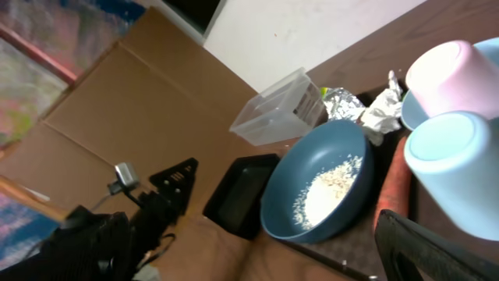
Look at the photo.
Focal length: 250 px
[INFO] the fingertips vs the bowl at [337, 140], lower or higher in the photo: lower
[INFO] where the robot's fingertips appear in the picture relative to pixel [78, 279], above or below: above
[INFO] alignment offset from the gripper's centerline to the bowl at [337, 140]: right: 5 in, then down: 4 in
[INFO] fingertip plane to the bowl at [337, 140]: 11 in
